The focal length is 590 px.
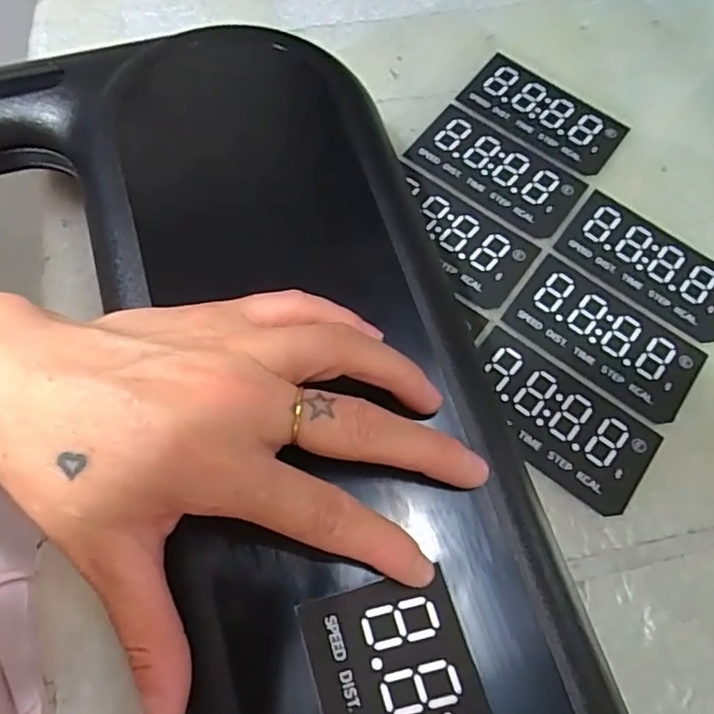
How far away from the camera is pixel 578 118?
34.5 centimetres

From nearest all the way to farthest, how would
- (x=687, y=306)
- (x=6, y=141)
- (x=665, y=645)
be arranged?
(x=665, y=645), (x=6, y=141), (x=687, y=306)

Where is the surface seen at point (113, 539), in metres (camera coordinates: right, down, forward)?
(-0.073, 0.055, 0.175)

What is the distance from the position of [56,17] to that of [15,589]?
0.32m

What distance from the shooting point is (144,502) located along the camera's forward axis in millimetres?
170

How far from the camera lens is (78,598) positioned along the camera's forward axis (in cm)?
23.0

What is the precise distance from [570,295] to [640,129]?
13.1cm

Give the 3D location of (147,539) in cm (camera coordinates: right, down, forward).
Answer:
(-6.5, 5.7, 18.0)

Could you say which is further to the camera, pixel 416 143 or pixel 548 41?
pixel 548 41

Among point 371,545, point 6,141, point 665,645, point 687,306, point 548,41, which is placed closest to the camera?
point 371,545

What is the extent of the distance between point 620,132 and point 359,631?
1.014 ft

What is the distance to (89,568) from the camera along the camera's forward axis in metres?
0.18

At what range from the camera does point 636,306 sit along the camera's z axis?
0.30 metres

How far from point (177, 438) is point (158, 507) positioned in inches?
0.88

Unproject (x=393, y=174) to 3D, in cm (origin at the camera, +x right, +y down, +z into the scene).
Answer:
(1.6, -8.3, 26.7)

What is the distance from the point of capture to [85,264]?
283 mm

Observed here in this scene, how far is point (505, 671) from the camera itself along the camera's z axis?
185 millimetres

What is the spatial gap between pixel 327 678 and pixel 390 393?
0.303 ft

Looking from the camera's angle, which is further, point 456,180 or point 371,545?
point 456,180

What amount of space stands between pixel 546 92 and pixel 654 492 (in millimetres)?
236

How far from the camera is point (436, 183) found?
31.8 cm

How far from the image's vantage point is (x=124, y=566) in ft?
0.58
